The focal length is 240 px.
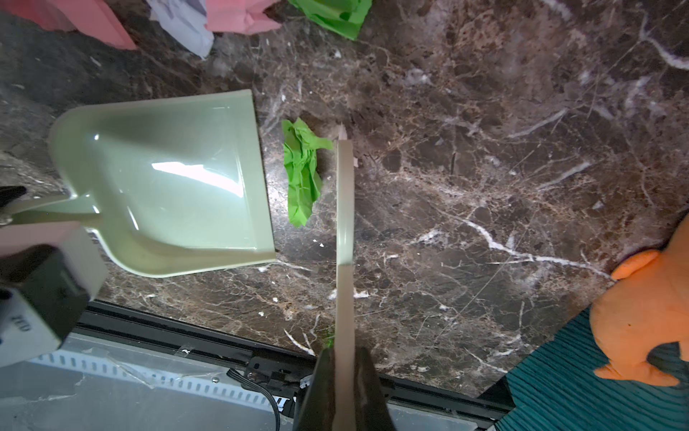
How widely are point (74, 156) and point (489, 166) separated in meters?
0.292

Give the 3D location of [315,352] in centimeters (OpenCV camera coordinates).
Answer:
(-3.3, 14.9, 30.0)

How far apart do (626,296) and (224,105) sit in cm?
41.2

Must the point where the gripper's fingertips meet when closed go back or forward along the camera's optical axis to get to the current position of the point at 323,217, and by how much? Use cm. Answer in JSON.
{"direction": "forward", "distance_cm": 11.8}

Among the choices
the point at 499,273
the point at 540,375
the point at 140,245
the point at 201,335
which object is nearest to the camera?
the point at 140,245

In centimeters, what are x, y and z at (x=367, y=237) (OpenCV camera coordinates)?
(2.4, 1.2, 22.4)

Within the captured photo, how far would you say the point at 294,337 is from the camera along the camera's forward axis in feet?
0.941

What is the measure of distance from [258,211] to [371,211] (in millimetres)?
98

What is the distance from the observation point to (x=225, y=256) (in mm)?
223

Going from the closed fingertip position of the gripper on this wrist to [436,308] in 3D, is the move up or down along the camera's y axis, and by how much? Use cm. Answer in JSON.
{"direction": "down", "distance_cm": 3.8}

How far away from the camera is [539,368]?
366 mm

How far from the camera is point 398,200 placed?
20.8 centimetres

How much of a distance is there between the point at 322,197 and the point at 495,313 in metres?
0.237

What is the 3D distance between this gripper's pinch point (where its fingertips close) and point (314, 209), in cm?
13.2

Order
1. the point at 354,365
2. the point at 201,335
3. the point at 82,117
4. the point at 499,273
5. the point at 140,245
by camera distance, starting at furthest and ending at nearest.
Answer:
the point at 201,335 → the point at 499,273 → the point at 140,245 → the point at 82,117 → the point at 354,365

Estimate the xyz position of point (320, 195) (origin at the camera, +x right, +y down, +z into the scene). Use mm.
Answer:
(-18, -22, 203)

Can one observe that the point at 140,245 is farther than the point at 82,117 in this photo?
Yes

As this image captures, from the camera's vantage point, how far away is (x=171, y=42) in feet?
0.500

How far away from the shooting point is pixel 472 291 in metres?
0.260

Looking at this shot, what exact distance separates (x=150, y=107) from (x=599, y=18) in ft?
0.970

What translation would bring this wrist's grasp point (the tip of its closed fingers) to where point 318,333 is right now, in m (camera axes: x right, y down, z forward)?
(-0.026, 0.069, 0.189)

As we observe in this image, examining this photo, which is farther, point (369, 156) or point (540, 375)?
point (540, 375)

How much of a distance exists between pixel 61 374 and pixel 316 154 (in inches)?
16.20

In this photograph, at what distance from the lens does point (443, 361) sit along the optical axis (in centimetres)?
31.7

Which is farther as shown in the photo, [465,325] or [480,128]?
[465,325]

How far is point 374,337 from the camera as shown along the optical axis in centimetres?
29.0

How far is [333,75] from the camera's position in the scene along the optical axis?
0.535 feet
